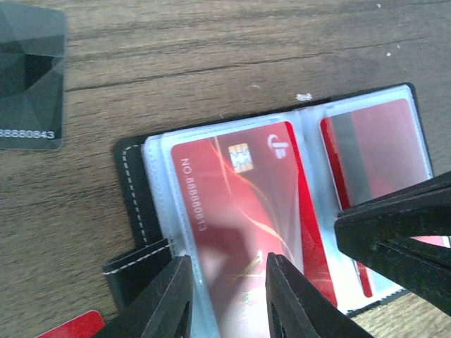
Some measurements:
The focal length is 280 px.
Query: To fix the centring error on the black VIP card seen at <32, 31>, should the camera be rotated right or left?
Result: left
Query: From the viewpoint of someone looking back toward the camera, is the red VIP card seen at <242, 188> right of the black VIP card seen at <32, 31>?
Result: no
